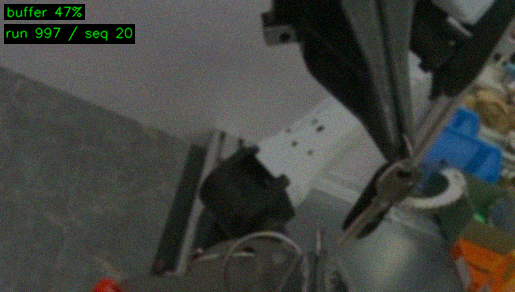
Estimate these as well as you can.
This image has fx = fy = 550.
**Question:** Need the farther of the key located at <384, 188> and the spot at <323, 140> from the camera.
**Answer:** the spot at <323, 140>

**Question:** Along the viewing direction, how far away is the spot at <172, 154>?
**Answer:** 0.772 m

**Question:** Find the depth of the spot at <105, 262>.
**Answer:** 0.565 m

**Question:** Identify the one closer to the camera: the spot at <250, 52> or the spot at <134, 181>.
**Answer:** the spot at <134, 181>

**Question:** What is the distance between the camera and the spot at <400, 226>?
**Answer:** 0.859 m

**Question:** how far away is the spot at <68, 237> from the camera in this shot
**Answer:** 0.574 m

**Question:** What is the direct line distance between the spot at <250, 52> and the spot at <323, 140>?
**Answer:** 0.297 m

